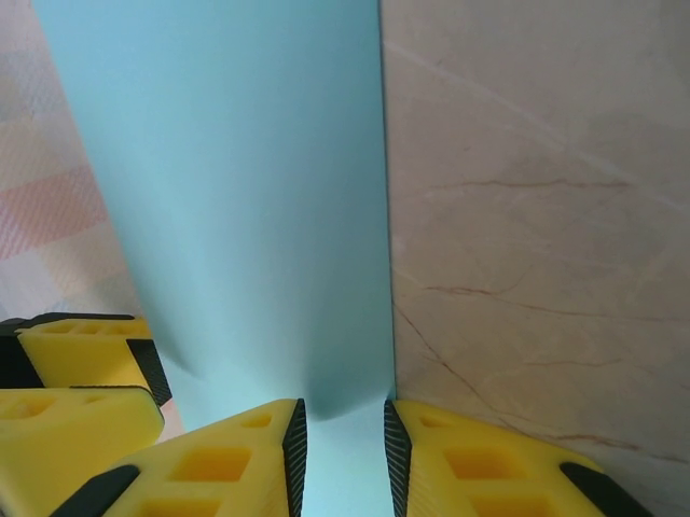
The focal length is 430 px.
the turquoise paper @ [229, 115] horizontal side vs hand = left
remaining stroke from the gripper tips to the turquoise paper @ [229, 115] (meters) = 0.012
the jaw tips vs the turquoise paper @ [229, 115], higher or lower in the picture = lower
